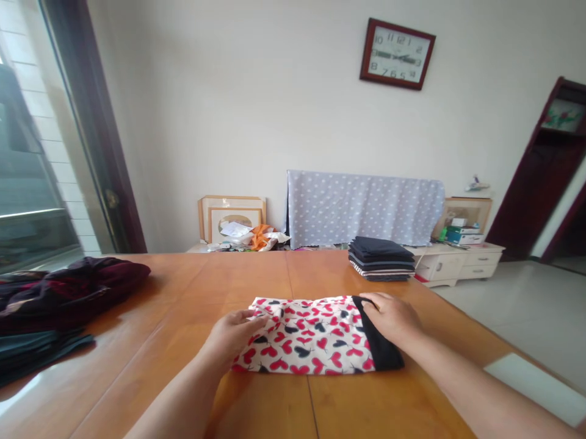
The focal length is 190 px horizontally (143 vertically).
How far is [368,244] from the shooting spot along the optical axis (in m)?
0.65

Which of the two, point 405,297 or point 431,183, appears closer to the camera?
point 405,297

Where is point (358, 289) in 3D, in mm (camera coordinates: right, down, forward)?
(215, 305, 605)

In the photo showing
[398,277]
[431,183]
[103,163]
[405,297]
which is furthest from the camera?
[431,183]

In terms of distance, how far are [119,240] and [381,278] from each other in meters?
1.60

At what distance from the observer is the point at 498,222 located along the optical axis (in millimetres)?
2151

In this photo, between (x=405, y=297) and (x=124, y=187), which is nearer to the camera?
(x=405, y=297)

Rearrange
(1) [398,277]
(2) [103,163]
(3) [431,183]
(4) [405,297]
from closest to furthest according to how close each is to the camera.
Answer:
(4) [405,297], (1) [398,277], (2) [103,163], (3) [431,183]

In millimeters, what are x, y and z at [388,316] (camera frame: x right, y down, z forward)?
(177, 239, 333)

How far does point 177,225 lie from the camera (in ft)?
6.15

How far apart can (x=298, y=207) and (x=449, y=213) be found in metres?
1.70

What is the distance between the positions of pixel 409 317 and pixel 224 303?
44.0cm

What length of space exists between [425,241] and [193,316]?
185.9cm

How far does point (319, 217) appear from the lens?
4.804 ft

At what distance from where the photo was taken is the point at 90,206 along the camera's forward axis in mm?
1293

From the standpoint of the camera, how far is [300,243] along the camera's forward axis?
4.895 feet

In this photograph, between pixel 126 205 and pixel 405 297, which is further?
pixel 126 205

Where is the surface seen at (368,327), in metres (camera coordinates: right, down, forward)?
(0.156, 0.296, 0.374)

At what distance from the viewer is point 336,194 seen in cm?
141.3

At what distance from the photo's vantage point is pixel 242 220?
5.330 feet

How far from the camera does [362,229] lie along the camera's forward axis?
1.54m

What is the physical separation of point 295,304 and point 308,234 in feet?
3.32

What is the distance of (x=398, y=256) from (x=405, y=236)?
1.24m
